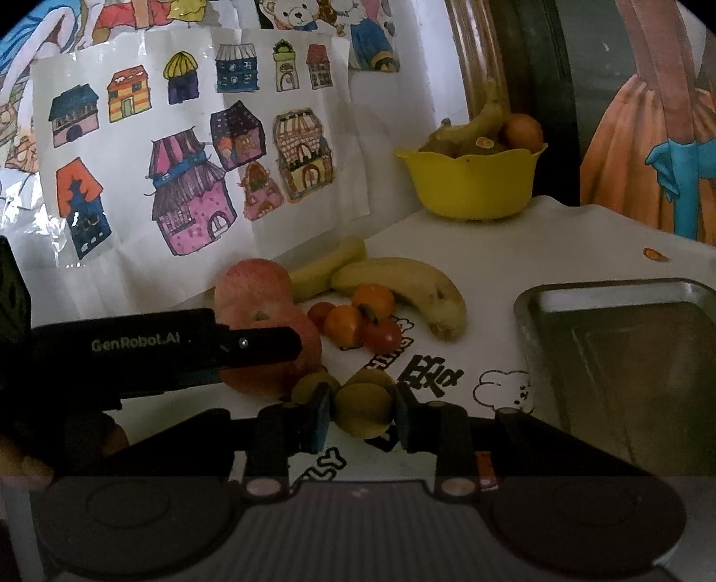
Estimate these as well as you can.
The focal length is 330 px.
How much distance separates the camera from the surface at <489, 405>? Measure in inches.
Close to 6.8 in.
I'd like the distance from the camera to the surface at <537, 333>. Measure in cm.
Somewhere near 20.7 cm.
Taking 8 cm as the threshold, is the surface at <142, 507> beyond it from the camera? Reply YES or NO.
NO
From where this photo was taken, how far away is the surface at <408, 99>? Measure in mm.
Somewhere near 460 mm.
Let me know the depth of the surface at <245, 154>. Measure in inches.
Close to 11.3 in.
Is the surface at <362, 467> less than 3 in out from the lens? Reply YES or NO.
NO
